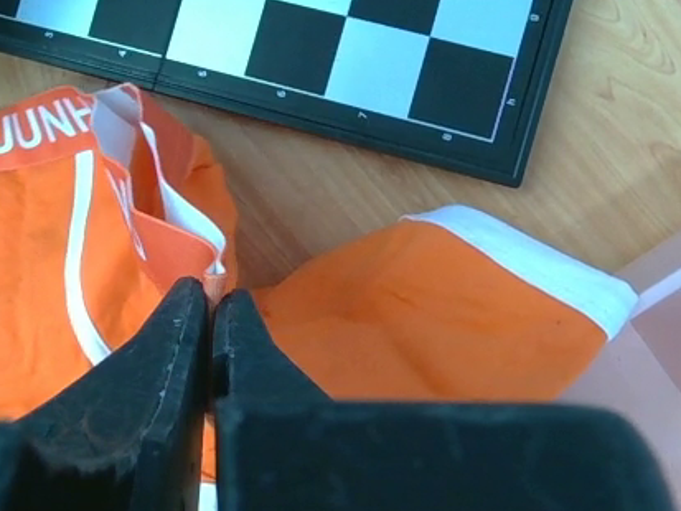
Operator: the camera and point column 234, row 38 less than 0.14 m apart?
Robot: no
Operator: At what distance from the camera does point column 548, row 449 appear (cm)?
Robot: approximately 3.5 cm
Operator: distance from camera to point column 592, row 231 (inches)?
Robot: approximately 12.6 in
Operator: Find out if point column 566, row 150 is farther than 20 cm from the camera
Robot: yes
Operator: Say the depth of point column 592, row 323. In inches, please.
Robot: approximately 9.1 in
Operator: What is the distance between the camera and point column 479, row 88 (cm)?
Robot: approximately 29.7 cm
